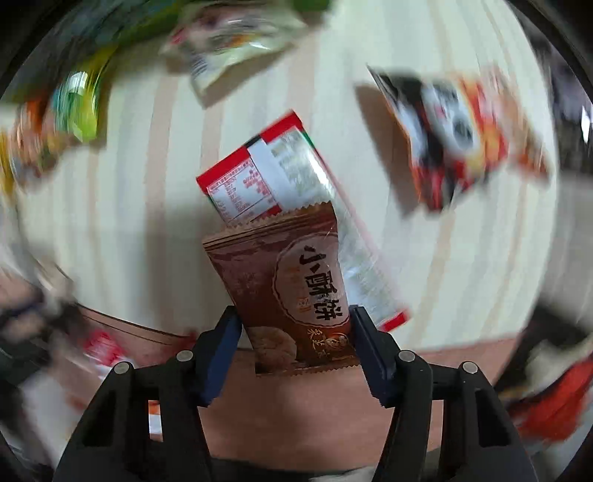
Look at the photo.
Input: Okay, how far behind the surface at (x=132, y=331) does the surface at (x=217, y=409) sit?
Options: 2.9 centimeters | 5.7 centimeters
Output: 2.9 centimeters
Input: In this picture, how far from the camera is the surface at (x=203, y=388)?
Options: 3.5 centimeters | 2.0 centimeters | 10.8 centimeters | 6.1 centimeters
Output: 6.1 centimeters
Input: I want to know how far the surface at (x=272, y=109) is from the camera.
Options: 7.3 centimeters | 11.7 centimeters | 4.6 centimeters | 18.7 centimeters
Output: 11.7 centimeters
